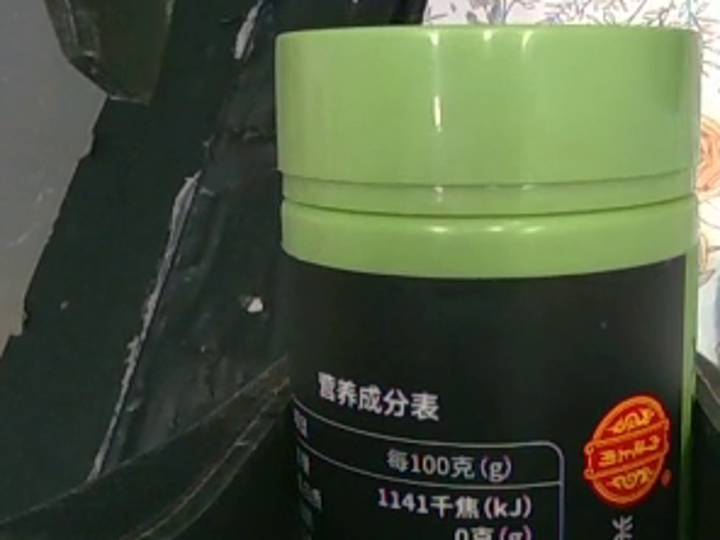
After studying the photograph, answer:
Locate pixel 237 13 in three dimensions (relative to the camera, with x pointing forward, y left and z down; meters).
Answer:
(0.433, 0.053, -0.114)

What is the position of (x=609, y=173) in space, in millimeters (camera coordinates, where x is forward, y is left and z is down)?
(91, -24, -9)

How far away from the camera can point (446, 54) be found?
0.290 feet

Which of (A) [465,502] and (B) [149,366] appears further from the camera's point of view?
(B) [149,366]

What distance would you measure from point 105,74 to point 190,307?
26.4cm

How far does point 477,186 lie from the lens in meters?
0.09

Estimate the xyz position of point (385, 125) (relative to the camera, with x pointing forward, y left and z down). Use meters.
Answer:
(0.092, -0.003, -0.014)

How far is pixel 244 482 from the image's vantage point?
0.10m

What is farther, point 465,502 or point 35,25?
point 35,25

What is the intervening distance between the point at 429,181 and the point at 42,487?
1.005 ft

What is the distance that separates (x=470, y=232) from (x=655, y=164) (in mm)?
21

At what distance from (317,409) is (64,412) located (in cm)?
28.6

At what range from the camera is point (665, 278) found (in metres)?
0.10

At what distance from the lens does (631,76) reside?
90 mm

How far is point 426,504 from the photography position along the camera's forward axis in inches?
3.85

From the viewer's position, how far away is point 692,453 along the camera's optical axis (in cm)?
11.6

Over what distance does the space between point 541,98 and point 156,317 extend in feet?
1.01

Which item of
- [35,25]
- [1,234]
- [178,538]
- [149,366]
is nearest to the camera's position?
[178,538]

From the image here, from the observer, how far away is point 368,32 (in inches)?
3.62

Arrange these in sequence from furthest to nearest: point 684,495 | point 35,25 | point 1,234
point 35,25
point 1,234
point 684,495

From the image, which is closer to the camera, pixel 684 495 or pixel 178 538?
pixel 178 538

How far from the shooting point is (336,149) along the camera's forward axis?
9.7 centimetres
